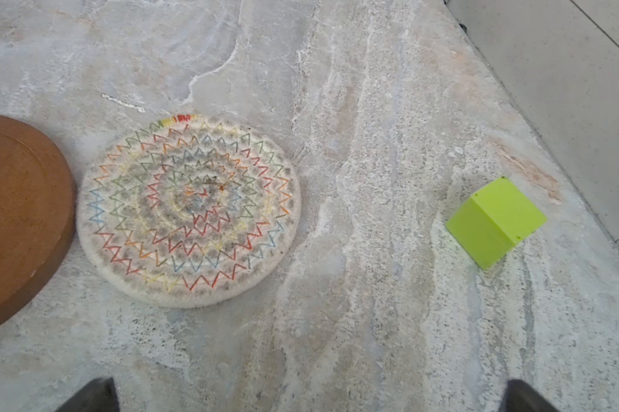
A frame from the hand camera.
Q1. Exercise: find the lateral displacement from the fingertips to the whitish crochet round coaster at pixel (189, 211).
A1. About 5.2 cm to the left.

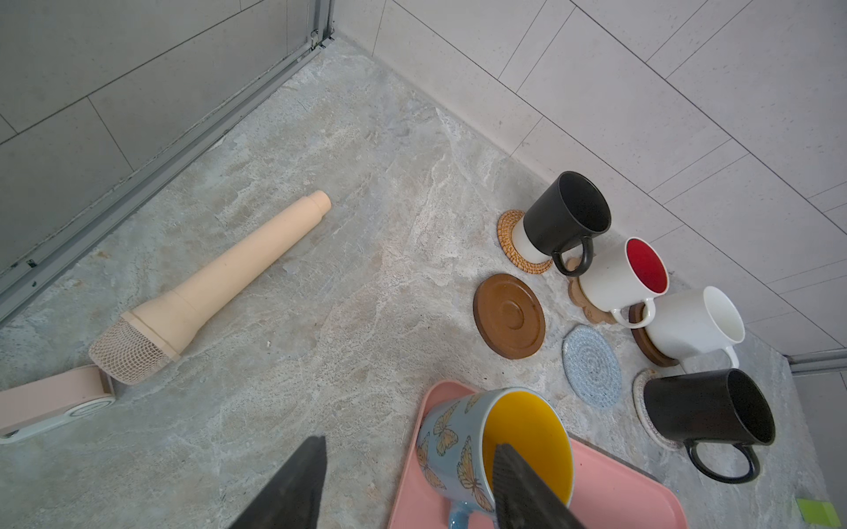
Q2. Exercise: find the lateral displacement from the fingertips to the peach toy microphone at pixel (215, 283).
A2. About 16.6 cm to the left.

